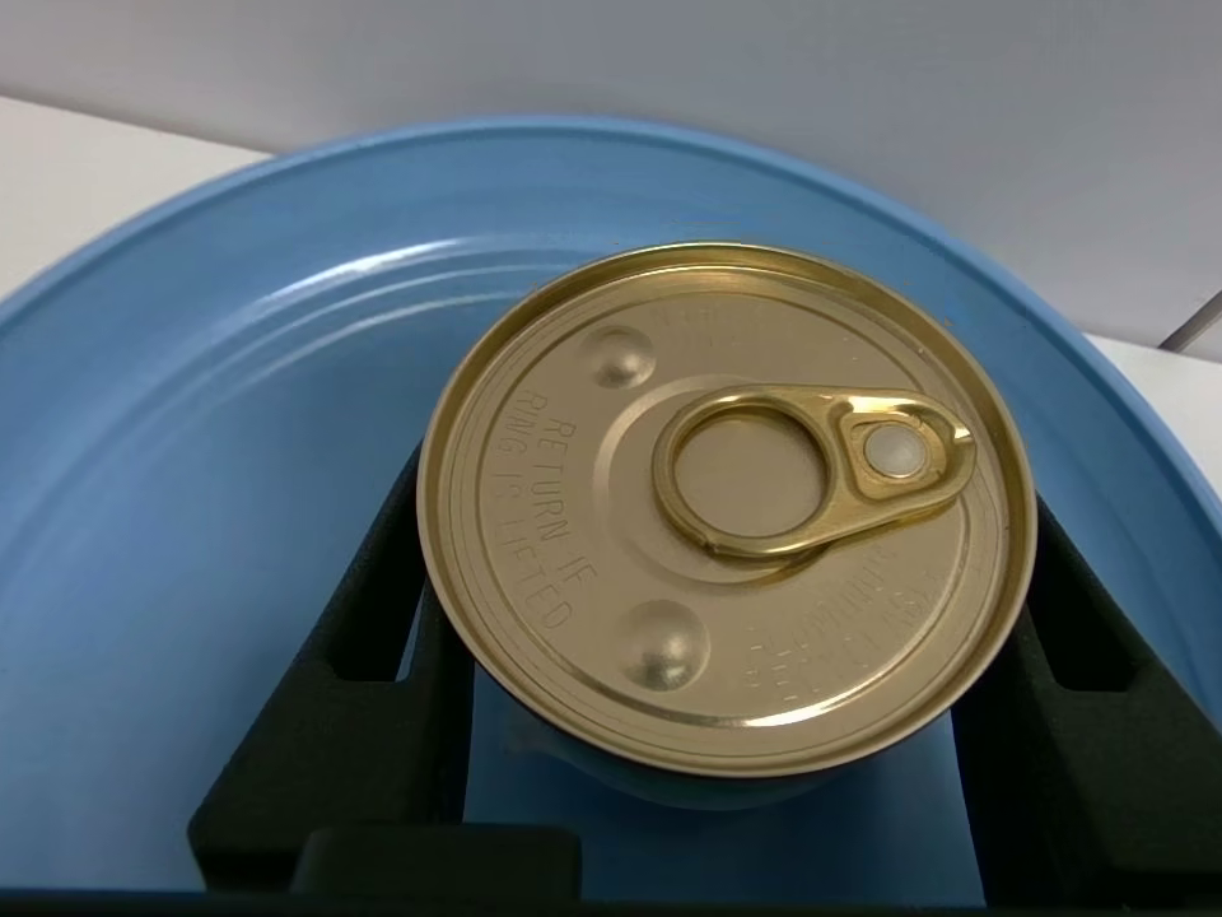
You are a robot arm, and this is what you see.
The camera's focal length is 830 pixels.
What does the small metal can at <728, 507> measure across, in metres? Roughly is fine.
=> 0.07 m.
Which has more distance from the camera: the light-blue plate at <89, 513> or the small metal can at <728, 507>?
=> The light-blue plate.
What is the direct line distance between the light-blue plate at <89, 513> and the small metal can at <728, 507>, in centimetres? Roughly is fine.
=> 11 cm.
